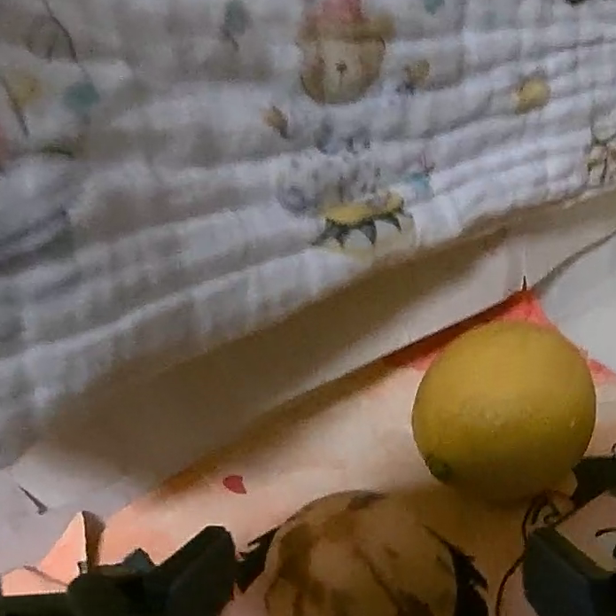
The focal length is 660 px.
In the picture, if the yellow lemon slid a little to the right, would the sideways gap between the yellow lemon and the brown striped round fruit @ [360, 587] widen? Yes
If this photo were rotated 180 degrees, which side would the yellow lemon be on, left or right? Left
